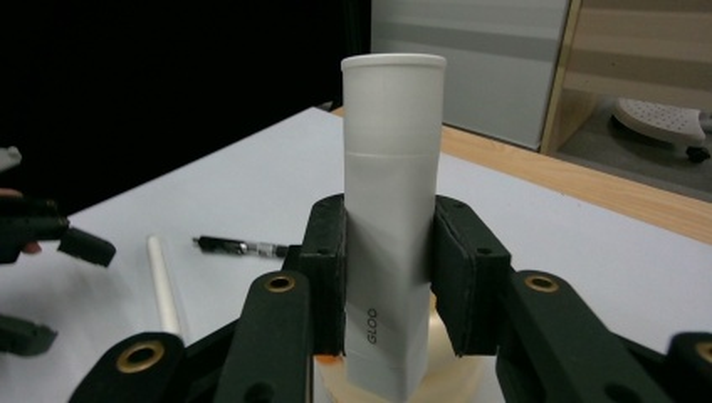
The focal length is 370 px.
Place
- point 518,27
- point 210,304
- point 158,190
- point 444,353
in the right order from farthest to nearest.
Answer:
point 518,27 → point 158,190 → point 210,304 → point 444,353

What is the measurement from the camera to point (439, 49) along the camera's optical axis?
151.0 centimetres

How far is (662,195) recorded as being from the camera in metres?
0.379

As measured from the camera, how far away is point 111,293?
326mm

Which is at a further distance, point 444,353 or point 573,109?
point 573,109

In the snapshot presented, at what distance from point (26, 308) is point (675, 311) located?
52.1 cm

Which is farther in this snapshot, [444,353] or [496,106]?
[496,106]

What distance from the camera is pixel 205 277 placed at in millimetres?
328

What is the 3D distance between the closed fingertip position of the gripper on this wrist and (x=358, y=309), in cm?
2.9

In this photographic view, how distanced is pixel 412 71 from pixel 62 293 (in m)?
0.395

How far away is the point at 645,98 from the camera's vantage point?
1147 mm

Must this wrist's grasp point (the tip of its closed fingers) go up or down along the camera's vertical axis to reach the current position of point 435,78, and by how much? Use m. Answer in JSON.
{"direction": "up", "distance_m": 0.034}

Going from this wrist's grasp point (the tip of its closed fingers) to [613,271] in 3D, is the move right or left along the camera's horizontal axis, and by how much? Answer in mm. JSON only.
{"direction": "right", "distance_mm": 196}

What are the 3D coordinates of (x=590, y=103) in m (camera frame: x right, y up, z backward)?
(1.063, 0.443, -1.640)

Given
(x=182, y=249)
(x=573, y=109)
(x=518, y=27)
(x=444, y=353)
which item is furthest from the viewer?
(x=573, y=109)

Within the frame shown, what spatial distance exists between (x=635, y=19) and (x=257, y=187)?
4.096 feet

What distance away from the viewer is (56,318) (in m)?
0.309

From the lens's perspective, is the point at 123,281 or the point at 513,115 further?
the point at 513,115

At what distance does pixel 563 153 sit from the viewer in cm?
149.0

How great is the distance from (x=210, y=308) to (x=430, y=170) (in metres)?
0.271

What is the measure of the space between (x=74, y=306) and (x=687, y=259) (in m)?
0.513

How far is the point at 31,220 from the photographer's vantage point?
11.12 inches

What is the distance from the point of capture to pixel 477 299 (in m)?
0.072

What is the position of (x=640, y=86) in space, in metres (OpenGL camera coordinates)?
(0.900, 0.362, -1.142)

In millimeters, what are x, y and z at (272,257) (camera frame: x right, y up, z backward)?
(-76, -53, -339)

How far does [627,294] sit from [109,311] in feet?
1.356

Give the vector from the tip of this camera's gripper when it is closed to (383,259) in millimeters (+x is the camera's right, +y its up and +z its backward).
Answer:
(-2, -8, 24)
